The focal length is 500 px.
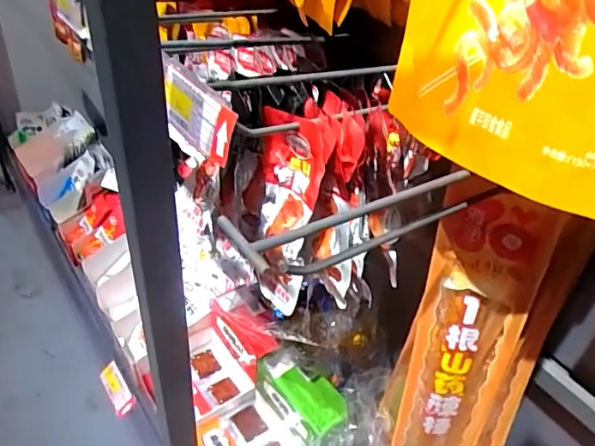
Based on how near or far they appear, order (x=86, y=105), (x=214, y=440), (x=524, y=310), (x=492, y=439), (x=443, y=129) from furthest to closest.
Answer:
(x=86, y=105) > (x=214, y=440) > (x=492, y=439) > (x=524, y=310) > (x=443, y=129)

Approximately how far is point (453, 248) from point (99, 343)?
2.734ft

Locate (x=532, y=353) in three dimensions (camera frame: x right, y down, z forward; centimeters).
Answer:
(23.7, 13.2, 50.5)

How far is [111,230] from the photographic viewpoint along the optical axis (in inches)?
42.27

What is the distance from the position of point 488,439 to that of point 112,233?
0.817 metres

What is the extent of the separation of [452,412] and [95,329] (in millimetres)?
785

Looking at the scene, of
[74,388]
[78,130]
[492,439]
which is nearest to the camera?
[492,439]

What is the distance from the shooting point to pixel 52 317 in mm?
1142

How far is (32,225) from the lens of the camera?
1451 mm

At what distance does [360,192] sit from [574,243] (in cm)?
18.8

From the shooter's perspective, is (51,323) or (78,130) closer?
(51,323)

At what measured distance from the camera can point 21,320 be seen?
1166mm

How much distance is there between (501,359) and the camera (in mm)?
470

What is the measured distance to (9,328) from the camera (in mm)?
1157

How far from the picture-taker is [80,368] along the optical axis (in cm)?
101.9

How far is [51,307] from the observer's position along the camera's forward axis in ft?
3.857

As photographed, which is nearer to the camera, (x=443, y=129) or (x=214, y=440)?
(x=443, y=129)

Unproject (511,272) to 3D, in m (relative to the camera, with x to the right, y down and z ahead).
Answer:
(0.177, 0.041, 0.416)

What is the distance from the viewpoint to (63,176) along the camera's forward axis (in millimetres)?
1259

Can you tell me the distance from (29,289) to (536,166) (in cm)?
131.3

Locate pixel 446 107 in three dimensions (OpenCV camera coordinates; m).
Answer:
(0.097, -0.075, 0.328)

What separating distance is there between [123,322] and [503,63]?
32.85 inches
